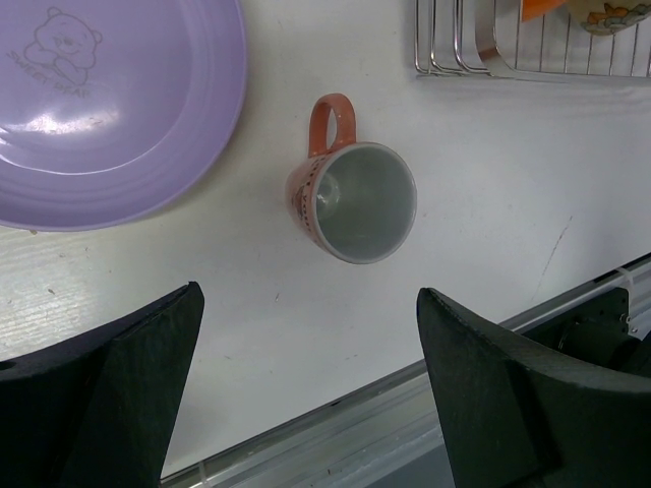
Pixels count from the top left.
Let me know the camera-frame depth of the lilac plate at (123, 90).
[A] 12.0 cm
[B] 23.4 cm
B
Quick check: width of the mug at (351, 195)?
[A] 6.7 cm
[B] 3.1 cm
A
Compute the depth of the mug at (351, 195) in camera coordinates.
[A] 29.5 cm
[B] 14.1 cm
A
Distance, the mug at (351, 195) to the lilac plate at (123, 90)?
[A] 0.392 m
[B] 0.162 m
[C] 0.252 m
B
